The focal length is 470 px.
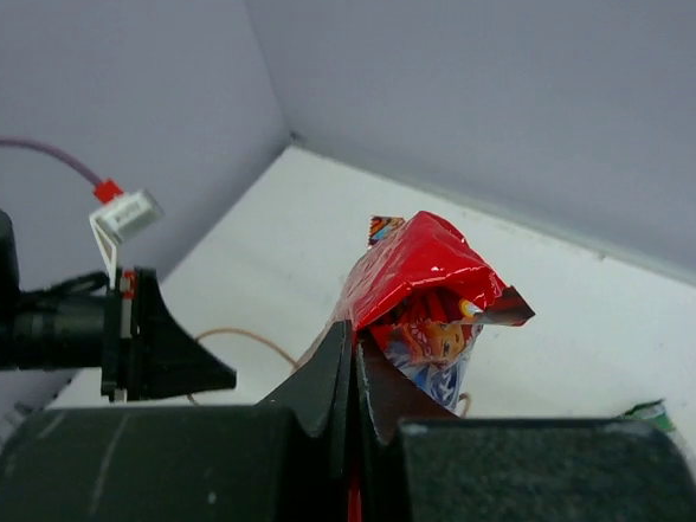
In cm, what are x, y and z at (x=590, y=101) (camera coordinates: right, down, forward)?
(31.1, -20.5, 59.0)

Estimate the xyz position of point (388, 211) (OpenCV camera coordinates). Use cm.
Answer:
(7.6, -9.3, 87.0)

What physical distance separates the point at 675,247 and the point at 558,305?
7.69 inches

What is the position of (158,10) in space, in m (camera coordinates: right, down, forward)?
(-0.288, -0.381, 0.708)

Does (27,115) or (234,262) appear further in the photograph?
(234,262)

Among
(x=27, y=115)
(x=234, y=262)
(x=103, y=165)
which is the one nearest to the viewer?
(x=27, y=115)

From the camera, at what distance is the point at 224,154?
93.4 cm

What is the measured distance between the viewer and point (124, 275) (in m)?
0.343

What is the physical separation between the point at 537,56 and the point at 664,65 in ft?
0.467

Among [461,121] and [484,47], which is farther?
[461,121]

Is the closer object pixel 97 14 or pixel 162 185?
pixel 97 14

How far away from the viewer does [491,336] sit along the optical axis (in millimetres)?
690

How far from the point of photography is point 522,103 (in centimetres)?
65.1

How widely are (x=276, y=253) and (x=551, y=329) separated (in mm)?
482

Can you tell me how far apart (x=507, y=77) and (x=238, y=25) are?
494mm

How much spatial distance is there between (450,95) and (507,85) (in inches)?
3.76

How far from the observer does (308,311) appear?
2.546 ft

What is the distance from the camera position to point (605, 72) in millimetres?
554

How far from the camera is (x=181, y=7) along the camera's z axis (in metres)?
0.737

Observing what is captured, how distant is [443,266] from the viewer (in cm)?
12.5

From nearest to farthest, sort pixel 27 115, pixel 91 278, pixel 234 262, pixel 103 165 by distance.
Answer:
pixel 91 278
pixel 27 115
pixel 103 165
pixel 234 262

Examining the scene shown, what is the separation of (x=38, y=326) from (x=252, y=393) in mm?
424

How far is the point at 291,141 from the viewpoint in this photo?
3.453 ft
